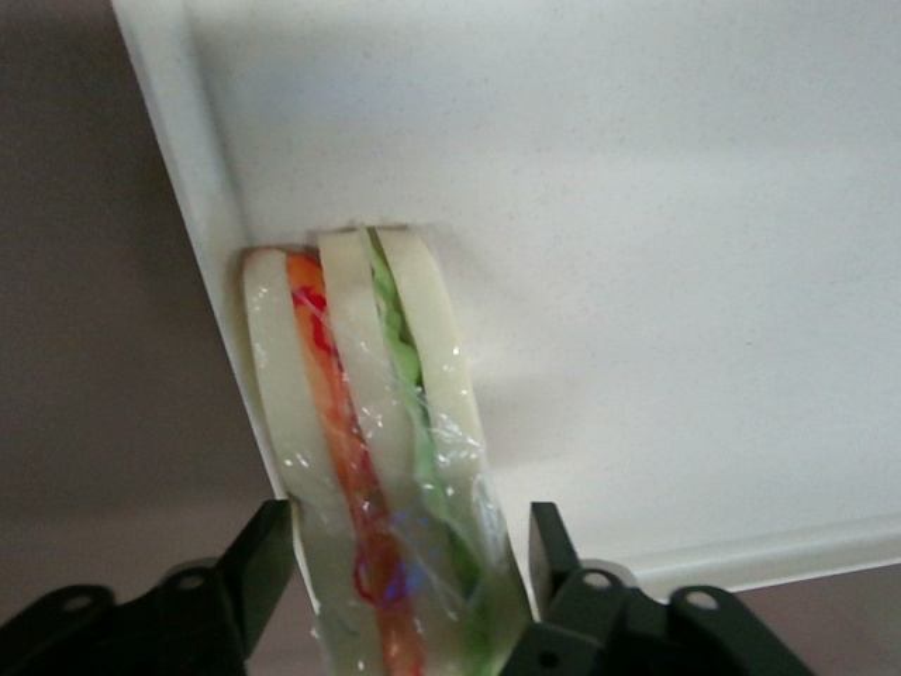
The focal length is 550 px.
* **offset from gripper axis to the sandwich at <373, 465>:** 0 inches to the left and 1 inch up.
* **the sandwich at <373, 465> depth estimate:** 5 inches.
